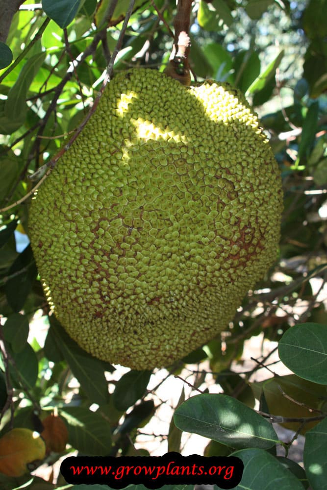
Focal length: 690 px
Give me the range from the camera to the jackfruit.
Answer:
84.6 cm
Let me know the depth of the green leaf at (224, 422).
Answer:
72.4 cm
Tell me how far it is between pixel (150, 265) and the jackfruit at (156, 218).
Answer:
6.0 cm
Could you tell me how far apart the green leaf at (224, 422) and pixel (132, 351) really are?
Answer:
23.5 cm
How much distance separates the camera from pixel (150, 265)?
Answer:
86.0 cm
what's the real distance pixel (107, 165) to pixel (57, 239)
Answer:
11.4 cm
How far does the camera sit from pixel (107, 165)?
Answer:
85.2 cm
